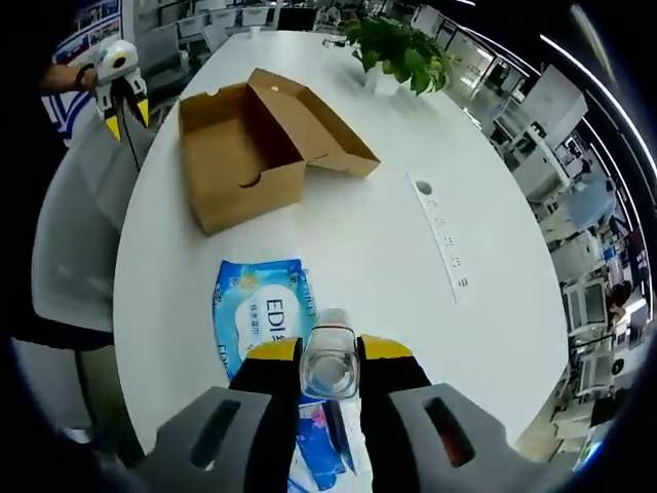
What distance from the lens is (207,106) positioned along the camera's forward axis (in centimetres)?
33.7

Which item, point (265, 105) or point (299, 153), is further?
point (265, 105)

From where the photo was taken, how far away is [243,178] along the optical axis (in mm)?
336

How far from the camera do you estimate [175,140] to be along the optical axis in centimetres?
35.3

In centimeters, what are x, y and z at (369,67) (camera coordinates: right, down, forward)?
(11.0, -48.8, 44.8)

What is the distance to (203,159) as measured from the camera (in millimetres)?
338

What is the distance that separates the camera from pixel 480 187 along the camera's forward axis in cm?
48.9

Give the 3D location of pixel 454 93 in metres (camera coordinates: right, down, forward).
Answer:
(2.833, -3.377, 3.432)

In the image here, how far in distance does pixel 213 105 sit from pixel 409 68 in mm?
527

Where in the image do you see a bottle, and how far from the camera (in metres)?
(329, 359), 0.087 metres

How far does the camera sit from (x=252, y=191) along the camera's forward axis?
0.830 ft

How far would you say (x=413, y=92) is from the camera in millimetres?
693

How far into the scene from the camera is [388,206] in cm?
37.5

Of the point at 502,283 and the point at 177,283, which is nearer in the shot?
the point at 177,283

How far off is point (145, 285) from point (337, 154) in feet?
1.098

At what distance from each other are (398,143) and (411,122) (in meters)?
0.155

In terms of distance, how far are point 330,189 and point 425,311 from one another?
256mm

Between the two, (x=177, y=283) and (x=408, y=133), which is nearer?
(x=177, y=283)
